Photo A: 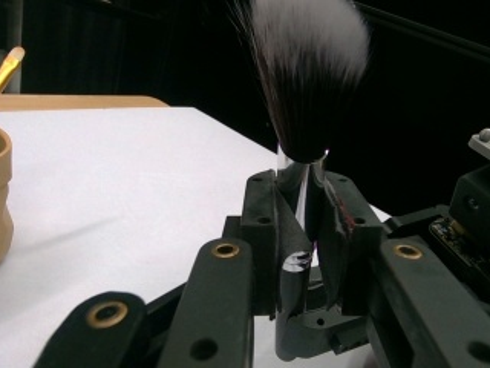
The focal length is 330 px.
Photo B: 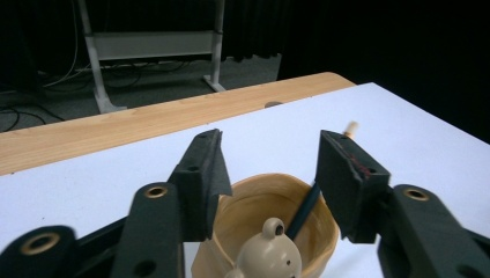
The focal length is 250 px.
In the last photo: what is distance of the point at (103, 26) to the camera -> 1.307 m
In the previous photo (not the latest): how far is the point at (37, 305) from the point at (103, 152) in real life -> 0.210 m
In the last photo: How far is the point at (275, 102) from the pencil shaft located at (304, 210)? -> 0.321 m
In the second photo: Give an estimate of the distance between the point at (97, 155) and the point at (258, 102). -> 0.259 m
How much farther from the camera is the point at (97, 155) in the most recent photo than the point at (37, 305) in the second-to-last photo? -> 0.066 m
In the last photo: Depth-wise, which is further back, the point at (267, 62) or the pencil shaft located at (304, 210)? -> The point at (267, 62)
